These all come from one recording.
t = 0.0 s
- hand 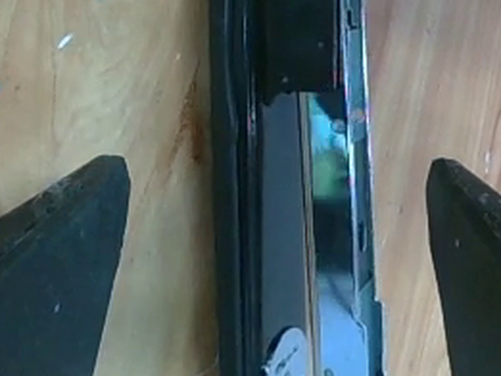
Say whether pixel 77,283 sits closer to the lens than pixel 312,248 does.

yes

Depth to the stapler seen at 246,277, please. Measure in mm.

roughly 207 millimetres

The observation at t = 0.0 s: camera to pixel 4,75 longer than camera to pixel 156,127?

no

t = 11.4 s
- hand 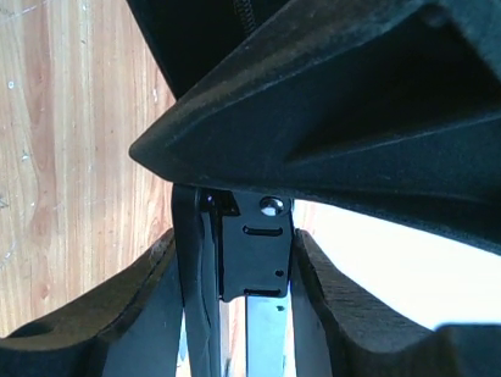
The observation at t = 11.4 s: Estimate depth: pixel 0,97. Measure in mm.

roughly 229 millimetres

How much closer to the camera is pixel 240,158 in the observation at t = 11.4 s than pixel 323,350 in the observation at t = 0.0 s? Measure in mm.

109 millimetres

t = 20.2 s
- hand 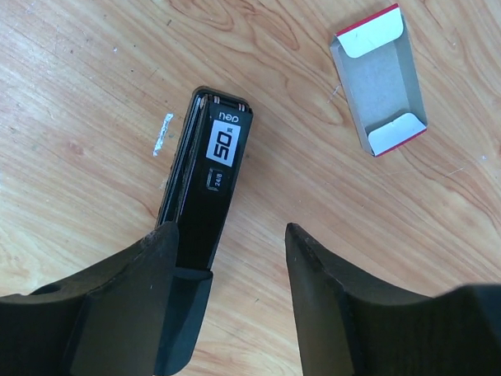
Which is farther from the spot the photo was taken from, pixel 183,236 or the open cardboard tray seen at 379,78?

the open cardboard tray seen at 379,78

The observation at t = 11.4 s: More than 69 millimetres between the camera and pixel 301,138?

yes

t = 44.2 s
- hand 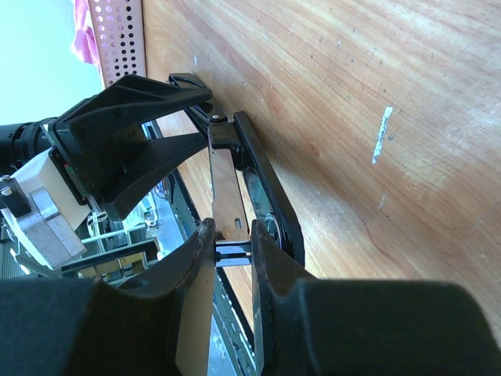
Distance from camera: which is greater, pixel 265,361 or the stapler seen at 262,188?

the stapler seen at 262,188

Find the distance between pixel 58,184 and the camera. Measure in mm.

roughly 210 millimetres

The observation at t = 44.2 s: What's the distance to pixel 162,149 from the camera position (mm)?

roughly 284 millimetres

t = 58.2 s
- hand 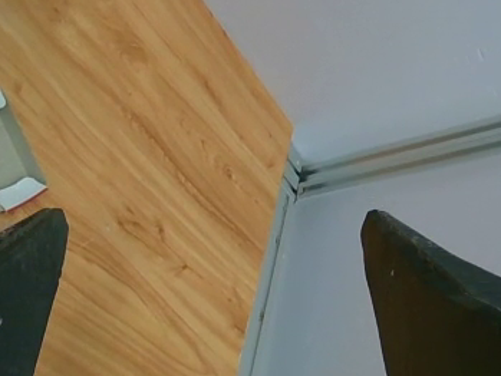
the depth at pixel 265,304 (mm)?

roughly 637 millimetres

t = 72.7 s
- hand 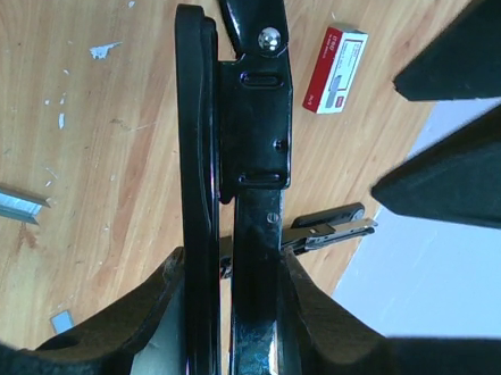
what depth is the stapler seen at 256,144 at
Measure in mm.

roughly 123 millimetres

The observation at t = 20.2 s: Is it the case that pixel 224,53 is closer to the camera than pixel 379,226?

yes

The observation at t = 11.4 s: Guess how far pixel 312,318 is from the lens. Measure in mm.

roughly 85 millimetres

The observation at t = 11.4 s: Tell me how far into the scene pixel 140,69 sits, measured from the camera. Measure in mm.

roughly 301 millimetres

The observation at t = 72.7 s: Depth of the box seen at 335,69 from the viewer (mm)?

roughly 357 millimetres

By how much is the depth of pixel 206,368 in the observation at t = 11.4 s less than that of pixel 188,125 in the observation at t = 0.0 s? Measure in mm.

42 millimetres

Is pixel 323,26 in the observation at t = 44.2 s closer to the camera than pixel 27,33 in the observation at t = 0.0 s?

yes

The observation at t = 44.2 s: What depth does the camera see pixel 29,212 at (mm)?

roughly 177 millimetres

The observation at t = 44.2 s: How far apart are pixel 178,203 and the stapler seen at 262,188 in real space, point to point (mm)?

roughly 421 millimetres

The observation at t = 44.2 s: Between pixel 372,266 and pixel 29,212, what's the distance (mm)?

roughly 194 millimetres

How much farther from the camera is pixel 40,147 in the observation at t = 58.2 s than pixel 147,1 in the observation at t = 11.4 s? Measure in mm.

293 millimetres

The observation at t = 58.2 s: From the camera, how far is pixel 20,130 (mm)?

roughly 356 millimetres

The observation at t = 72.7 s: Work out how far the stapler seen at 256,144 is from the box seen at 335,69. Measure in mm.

roughly 257 millimetres

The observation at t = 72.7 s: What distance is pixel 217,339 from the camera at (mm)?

roughly 127 millimetres

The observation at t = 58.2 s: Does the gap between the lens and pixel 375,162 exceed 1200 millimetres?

no

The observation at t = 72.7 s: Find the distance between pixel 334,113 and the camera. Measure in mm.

roughly 420 millimetres

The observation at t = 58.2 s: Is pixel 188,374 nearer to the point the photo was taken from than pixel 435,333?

no

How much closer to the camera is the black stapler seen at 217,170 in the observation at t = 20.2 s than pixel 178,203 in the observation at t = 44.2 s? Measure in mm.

417 millimetres

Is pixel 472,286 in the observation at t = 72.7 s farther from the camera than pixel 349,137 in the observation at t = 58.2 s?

no

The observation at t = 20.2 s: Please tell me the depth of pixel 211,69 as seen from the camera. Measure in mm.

roughly 172 millimetres

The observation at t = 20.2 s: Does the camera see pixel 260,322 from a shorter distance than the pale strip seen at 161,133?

no

